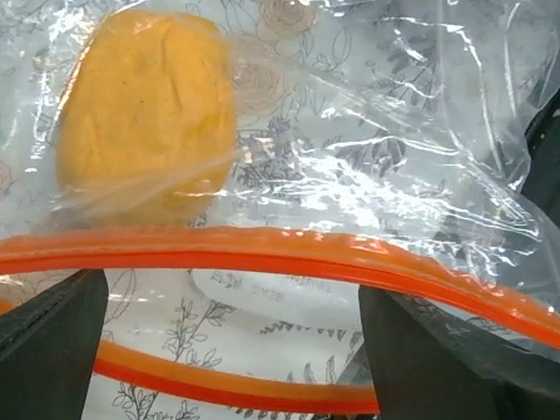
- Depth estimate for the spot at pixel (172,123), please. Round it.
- 8 inches from the camera.
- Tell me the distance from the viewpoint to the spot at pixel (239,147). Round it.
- About 9 inches from the camera.
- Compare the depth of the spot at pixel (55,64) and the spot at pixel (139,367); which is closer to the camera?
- The spot at pixel (139,367) is closer to the camera.
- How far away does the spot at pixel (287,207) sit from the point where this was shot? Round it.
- About 9 inches from the camera.
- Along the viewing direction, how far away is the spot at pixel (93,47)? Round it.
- I'd estimate 8 inches.
